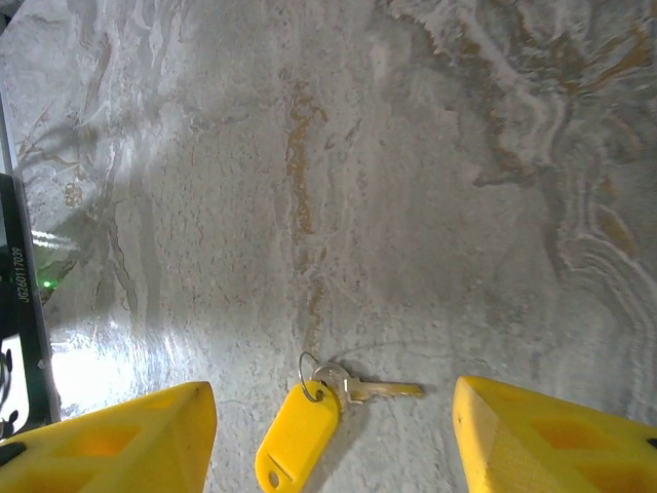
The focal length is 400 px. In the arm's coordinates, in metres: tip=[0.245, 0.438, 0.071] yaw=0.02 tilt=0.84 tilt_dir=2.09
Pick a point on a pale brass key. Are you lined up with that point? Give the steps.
Pale brass key: at (385, 390)
Spot straight below the gripper: (403, 384)
Error right in the picture: about -0.007 m
Error up in the picture: about -0.002 m
Picture right, in the arm's axes = (cos(yaw), sin(yaw)) = (cos(0.02), sin(0.02)) = (1.000, 0.020)
Picture up, in the arm's axes = (-sin(yaw), cos(yaw)) = (-0.020, 1.000)
Move = error right * picture right + error up * picture up = -0.007 * (1.000, 0.020) + (-0.002) * (-0.020, 1.000) = (-0.007, -0.002) m
Target = tip + move = (0.245, 0.438) + (-0.007, -0.002) = (0.238, 0.436) m
Distance to move = sqrt((-0.007)^2 + (-0.002)^2) = 0.007 m
Lined up (within 0.02 m)? 0.007 < 0.02, so yes
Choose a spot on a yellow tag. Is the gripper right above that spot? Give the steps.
Yellow tag: at (299, 437)
Spot straight below the gripper: (403, 384)
Error right in the picture: about -0.040 m
Error up in the picture: about -0.018 m
Picture right, in the arm's axes = (cos(yaw), sin(yaw)) = (cos(0.02), sin(0.02)) = (1.000, 0.020)
Picture up, in the arm's axes = (-sin(yaw), cos(yaw)) = (-0.020, 1.000)
Move = error right * picture right + error up * picture up = -0.040 * (1.000, 0.020) + (-0.018) * (-0.020, 1.000) = (-0.040, -0.019) m
Target = tip + move = (0.245, 0.438) + (-0.040, -0.019) = (0.205, 0.419) m
Distance to move = sqrt((-0.040)^2 + (-0.019)^2) = 0.044 m
Lined up (within 0.02 m)? 0.044 >= 0.02, so no
